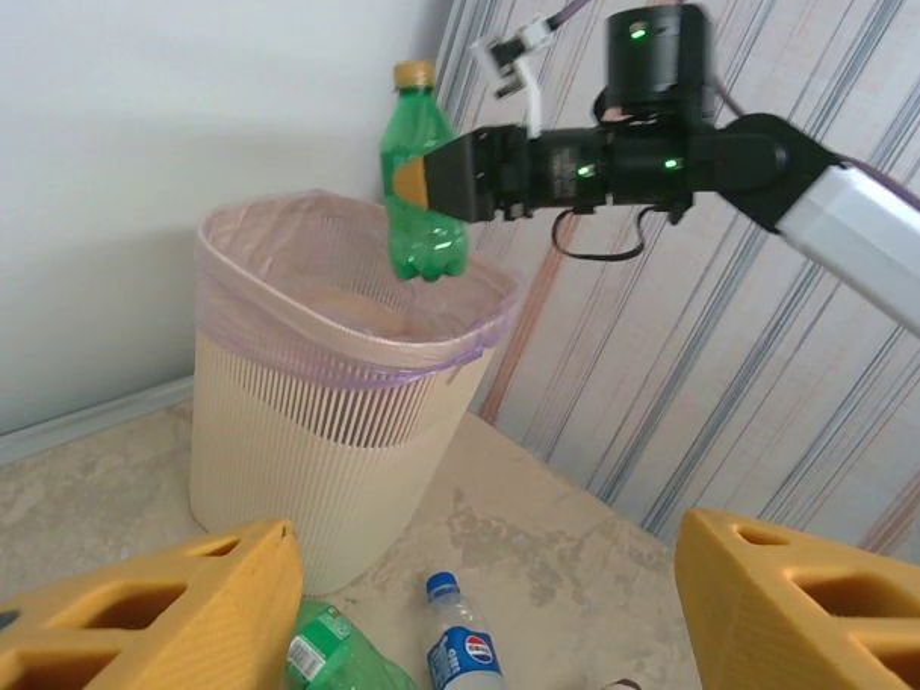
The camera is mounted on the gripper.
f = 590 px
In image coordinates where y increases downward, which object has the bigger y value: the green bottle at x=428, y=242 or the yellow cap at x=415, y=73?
the green bottle
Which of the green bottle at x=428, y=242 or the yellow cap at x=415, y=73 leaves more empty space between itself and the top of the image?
the green bottle
